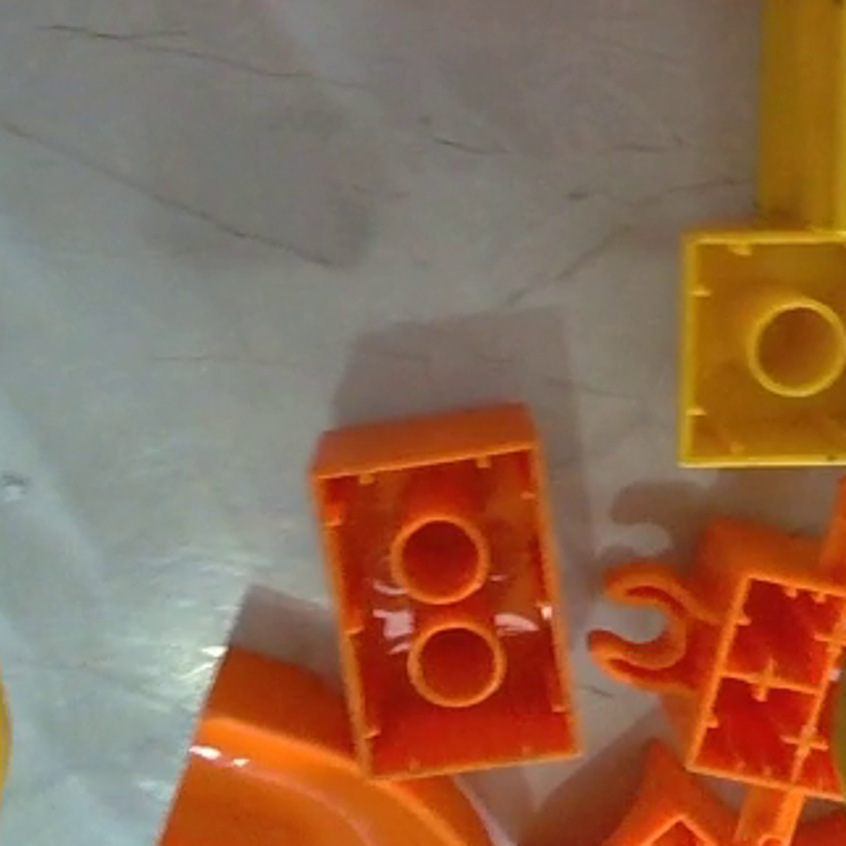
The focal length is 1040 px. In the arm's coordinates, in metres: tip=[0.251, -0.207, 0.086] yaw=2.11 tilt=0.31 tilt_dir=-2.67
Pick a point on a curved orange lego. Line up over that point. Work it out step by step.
Curved orange lego: at (279, 836)
Spot straight below the gripper: (405, 513)
Gap right in the image: about -0.021 m
Gap up in the image: about -0.058 m
Image right, in the arm's axes = (cos(yaw), sin(yaw)) = (cos(2.11), sin(2.11)) = (-0.513, 0.858)
Image up, in the arm's axes = (-sin(yaw), cos(yaw)) = (-0.858, -0.513)
Move = gap right * image right + gap up * image up = -0.021 * (-0.513, 0.858) + (-0.058) * (-0.858, -0.513) = (0.061, 0.012) m
Goal = tip + move = (0.251, -0.207) + (0.061, 0.012) = (0.312, -0.195) m
Distance to move = sqrt(0.061^2 + 0.012^2) = 0.062 m
Lined up already (within 0.02 m)? 0.062 >= 0.02, so no
